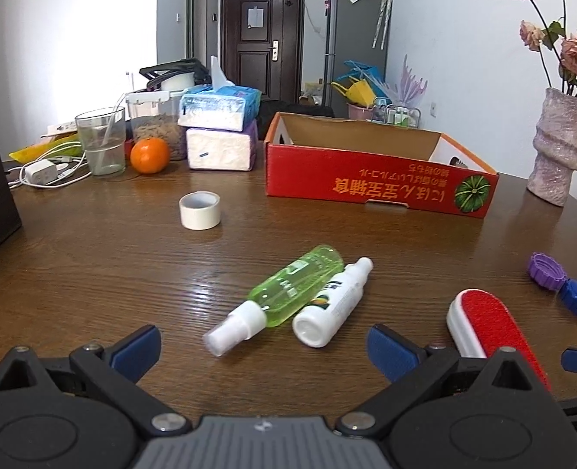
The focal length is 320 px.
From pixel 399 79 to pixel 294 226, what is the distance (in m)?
2.476

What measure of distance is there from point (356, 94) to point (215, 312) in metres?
2.617

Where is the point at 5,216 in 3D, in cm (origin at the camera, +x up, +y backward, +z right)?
(2.8, -29.1, -35.1)

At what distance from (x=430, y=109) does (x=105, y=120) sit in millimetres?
1882

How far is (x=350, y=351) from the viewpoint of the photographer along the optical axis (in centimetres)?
21.4

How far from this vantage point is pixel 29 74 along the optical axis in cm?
214.2

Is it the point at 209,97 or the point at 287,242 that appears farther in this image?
the point at 209,97

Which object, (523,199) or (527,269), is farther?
(523,199)

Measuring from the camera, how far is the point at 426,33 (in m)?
1.705

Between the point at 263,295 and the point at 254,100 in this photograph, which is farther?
the point at 254,100

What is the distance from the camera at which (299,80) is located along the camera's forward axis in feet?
14.078

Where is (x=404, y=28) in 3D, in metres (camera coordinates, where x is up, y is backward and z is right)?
(1.631, -2.077, 0.950)

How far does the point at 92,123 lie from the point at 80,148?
167 millimetres

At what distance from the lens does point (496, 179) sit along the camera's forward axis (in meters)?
0.383

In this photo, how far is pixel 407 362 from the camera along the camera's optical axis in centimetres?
10.0

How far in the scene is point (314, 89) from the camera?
13.643 feet

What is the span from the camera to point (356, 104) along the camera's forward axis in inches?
100.77

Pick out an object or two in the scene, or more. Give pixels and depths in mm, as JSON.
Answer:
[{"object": "green spray bottle", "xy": [287, 292], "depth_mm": 224}, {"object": "bench", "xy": [93, 270], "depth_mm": 266}, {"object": "white bottle", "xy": [331, 305], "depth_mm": 214}]
